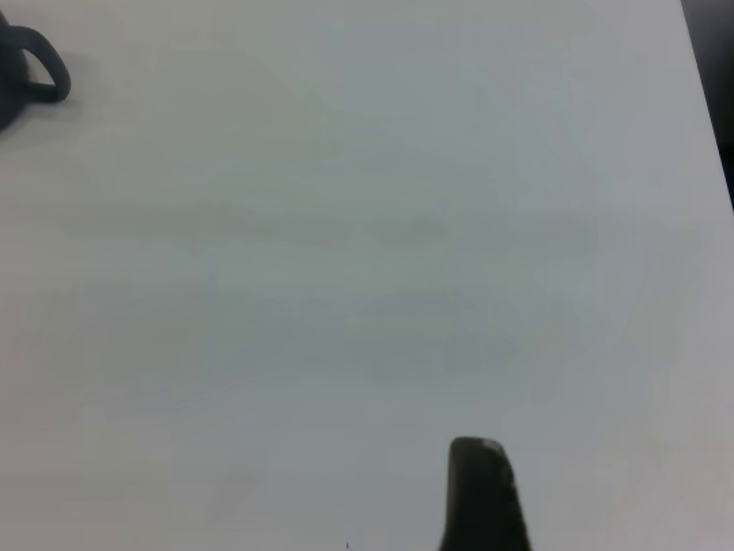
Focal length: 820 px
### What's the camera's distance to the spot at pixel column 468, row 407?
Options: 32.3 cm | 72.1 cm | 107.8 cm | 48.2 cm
48.2 cm

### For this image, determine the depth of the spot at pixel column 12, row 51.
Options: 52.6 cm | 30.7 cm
52.6 cm

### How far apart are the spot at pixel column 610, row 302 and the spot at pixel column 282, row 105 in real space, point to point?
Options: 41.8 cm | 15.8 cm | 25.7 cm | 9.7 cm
25.7 cm

